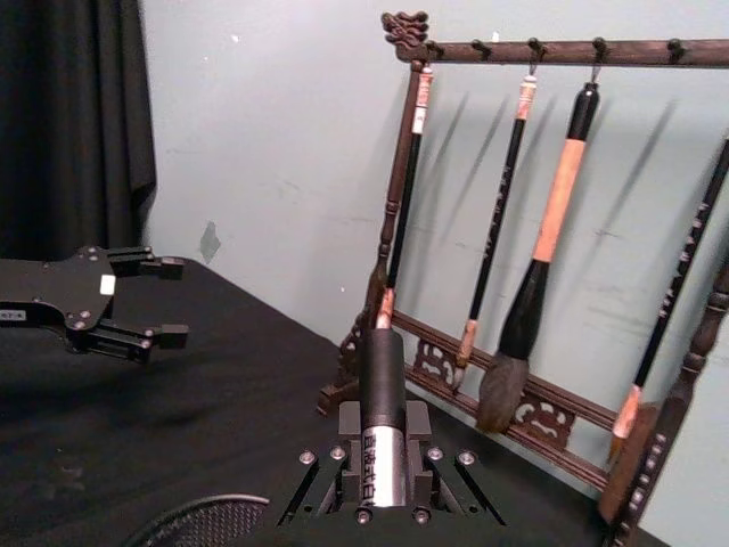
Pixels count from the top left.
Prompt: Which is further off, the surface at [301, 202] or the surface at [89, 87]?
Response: surface at [89, 87]

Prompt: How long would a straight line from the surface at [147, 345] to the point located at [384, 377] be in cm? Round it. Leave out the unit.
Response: 21

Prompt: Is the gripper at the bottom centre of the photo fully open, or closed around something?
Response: Closed around an object

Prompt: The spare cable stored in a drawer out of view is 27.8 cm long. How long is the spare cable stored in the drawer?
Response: 27.8 cm

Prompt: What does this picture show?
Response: A robot gripper holds a black and silver cylindrical object near a dark wooden rack of hanging brushes, with another black gripper at the left over a black cloth.

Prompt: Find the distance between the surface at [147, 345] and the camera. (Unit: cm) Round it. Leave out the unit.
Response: 30

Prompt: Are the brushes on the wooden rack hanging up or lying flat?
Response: The brushes are hanging up from the rack's top bar.

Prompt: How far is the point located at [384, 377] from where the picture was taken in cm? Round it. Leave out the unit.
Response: 16

